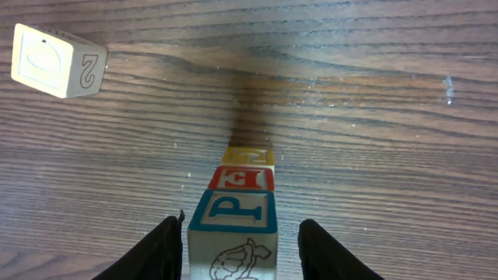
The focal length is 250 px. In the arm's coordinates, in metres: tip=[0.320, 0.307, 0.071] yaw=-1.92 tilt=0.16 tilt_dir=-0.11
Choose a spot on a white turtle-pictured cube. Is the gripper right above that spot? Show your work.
White turtle-pictured cube: pixel (232, 226)
Going straight down, the gripper lands at: (246, 231)
Error right in the picture: about -0.004 m
Error up in the picture: about 0.009 m
Picture right, in the arm's axes = (cos(yaw), sin(yaw)) = (cos(-1.92), sin(-1.92)) = (-0.342, -0.940)
Picture up, in the arm's axes = (-sin(yaw), cos(yaw)) = (0.940, -0.342)
Move = error right * picture right + error up * picture up = -0.004 * (-0.342, -0.940) + 0.009 * (0.940, -0.342) = (0.010, 0.001) m
Goal = tip + move = (0.320, 0.307) + (0.010, 0.001) = (0.330, 0.308) m
Length of the move = sqrt(0.010^2 + 0.001^2) = 0.010 m
Lined up (within 0.02 m)? 0.010 < 0.02, so yes
